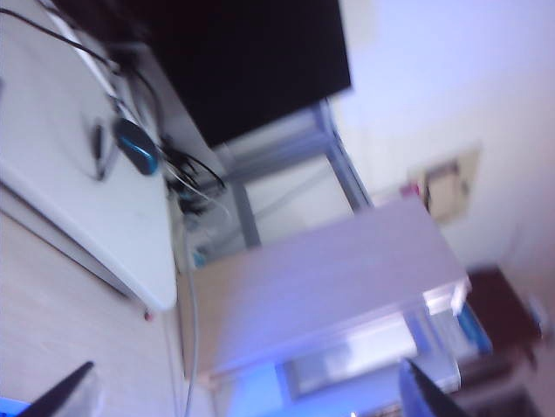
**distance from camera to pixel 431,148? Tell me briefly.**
Along the camera's viewing axis, pixel 431,148 is 48.0 inches out.

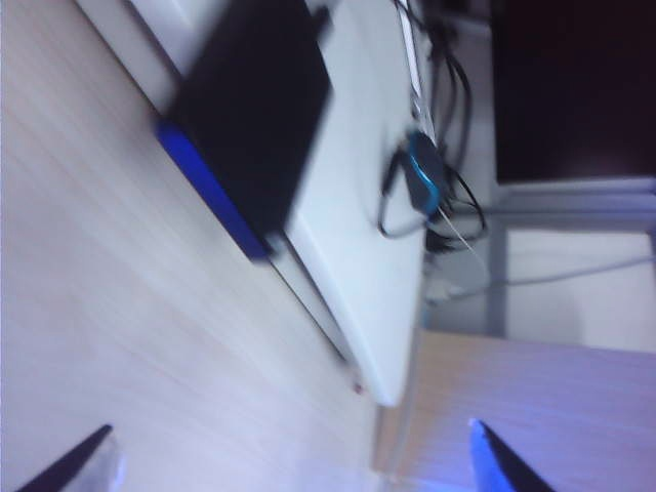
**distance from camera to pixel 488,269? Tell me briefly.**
Along the camera's viewing axis, pixel 488,269 is 36.4 inches out.

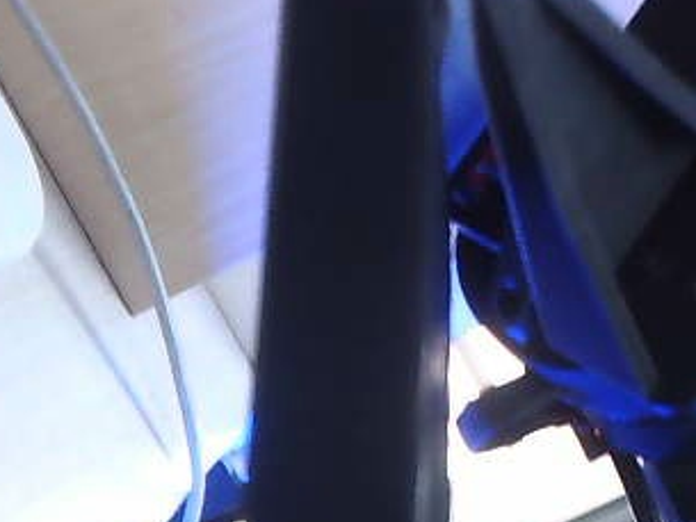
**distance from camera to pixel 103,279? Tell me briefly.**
Along the camera's viewing axis, pixel 103,279 is 22.0 inches out.

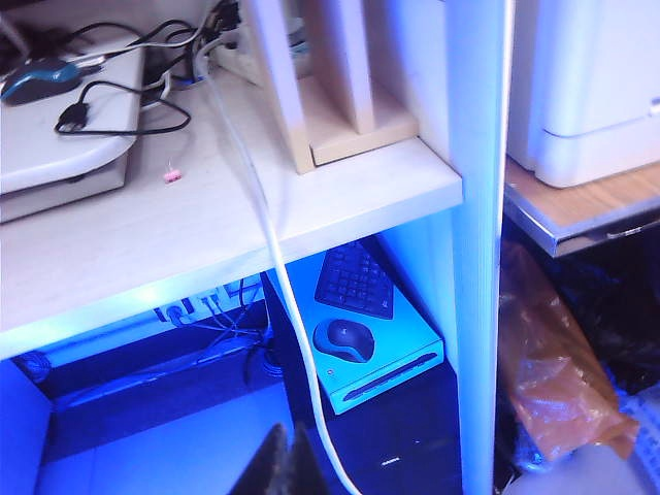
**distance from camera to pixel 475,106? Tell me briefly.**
Along the camera's viewing axis, pixel 475,106 is 13.5 inches out.

